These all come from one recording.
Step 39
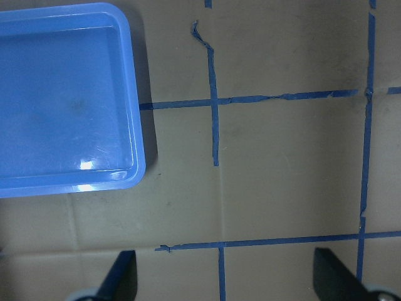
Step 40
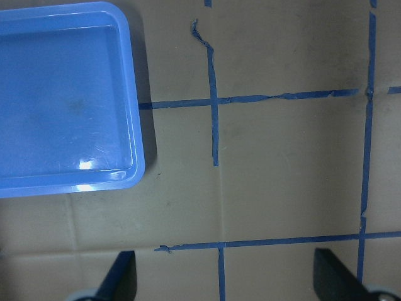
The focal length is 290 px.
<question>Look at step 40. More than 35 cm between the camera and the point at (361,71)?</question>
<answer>Yep.</answer>
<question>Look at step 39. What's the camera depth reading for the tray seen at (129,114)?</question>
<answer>43.6 cm.</answer>
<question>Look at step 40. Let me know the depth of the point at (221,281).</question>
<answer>Close to 51.1 cm.</answer>
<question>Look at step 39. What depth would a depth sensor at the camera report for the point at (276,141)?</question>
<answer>46.1 cm from the camera.</answer>
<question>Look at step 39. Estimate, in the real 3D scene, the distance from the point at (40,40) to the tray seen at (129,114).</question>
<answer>17.0 cm</answer>
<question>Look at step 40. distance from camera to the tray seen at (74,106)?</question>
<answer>About 45.0 cm.</answer>
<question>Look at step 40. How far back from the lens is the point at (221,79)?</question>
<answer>About 44.0 cm from the camera.</answer>
